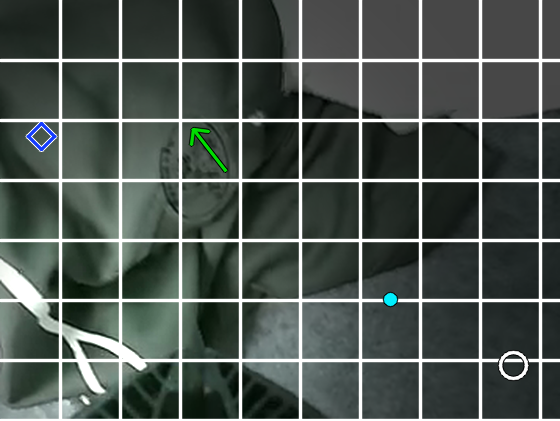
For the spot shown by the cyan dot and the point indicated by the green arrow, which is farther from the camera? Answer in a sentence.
Comparing the spot shown by the cyan dot with the point indicated by the green arrow, the object at greater depth is the spot shown by the cyan dot.

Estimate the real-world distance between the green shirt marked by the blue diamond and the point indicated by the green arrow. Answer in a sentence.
The distance of the green shirt marked by the blue diamond from the point indicated by the green arrow is about 4.6 centimetres.

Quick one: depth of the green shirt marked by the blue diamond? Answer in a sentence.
The photo places the green shirt marked by the blue diamond at a depth of 21.3 centimetres.

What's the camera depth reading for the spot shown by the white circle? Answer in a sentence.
Along the camera's viewing axis, the spot shown by the white circle is 25.0 centimetres out.

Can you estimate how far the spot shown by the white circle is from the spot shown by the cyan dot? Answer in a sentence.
The vector from the spot shown by the cyan dot to the spot shown by the white circle has a length of 4.8 centimetres.

